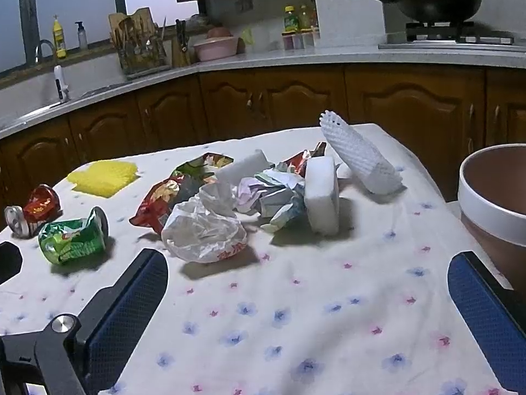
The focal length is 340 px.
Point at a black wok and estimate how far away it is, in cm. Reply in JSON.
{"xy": [436, 2], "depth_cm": 96.2}
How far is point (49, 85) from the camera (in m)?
1.46
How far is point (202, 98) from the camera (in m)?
1.66
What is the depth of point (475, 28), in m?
1.15
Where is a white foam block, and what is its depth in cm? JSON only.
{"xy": [321, 185], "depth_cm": 31.6}
